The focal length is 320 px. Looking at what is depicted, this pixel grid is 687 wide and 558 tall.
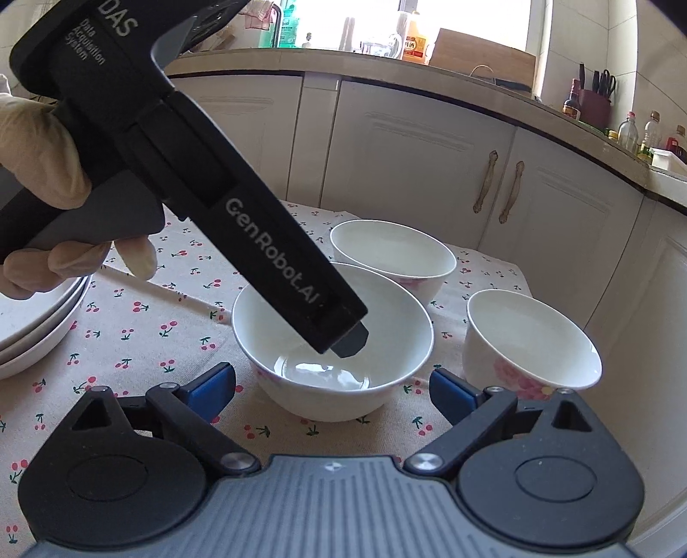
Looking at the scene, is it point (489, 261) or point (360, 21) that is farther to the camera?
point (360, 21)

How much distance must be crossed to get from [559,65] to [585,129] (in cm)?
62.8

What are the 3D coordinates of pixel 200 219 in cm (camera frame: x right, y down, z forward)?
(-3.1, -1.8, 6.9)

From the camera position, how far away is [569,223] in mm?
552

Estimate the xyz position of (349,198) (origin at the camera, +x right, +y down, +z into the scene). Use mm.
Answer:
(37, -214, 696)

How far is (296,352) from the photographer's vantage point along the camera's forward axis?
21.5 centimetres

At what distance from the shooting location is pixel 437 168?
0.61 meters

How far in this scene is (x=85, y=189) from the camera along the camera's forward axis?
0.238 ft

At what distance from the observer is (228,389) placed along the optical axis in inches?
4.50

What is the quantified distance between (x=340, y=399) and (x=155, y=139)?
116mm

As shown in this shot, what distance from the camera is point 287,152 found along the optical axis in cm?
68.3

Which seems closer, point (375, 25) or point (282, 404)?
point (282, 404)

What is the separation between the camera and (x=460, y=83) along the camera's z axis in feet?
1.52

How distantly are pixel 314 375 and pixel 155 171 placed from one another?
0.528 ft

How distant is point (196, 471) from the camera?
1.99 inches

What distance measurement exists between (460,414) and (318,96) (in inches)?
27.11

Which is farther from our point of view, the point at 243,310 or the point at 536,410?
the point at 243,310
